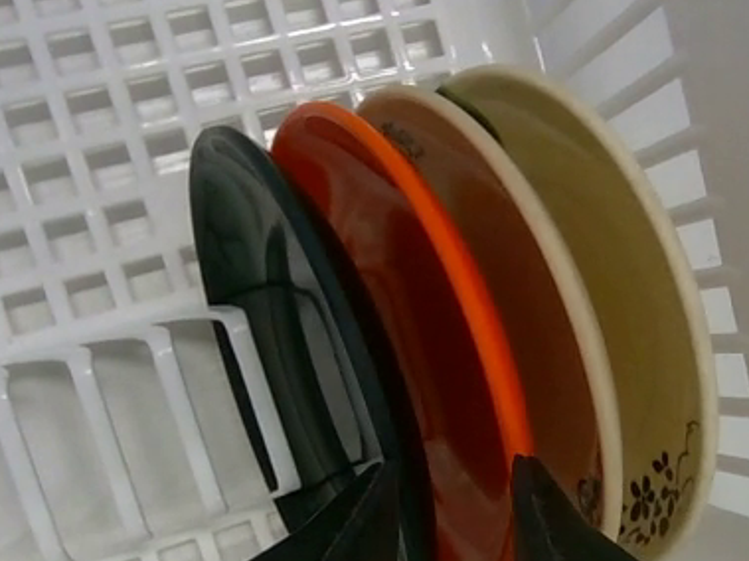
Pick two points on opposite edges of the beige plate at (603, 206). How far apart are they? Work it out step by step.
Real size ≈ 11.1 cm
Opposite edges: (528, 74), (697, 517)
Apparent size = √((697 - 528)² + (517 - 74)²) = 474 px
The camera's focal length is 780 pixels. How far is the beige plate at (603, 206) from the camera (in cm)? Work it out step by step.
Distance = focal length · real size / apparent size = 780 · 11.1 / 474 = 18.3 cm
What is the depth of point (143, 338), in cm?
27.1
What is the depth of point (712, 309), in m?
0.217
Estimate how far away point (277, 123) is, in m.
0.279
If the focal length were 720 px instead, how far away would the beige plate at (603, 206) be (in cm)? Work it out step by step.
Distance = focal length · real size / apparent size = 720 · 11.1 / 474 = 16.9 cm
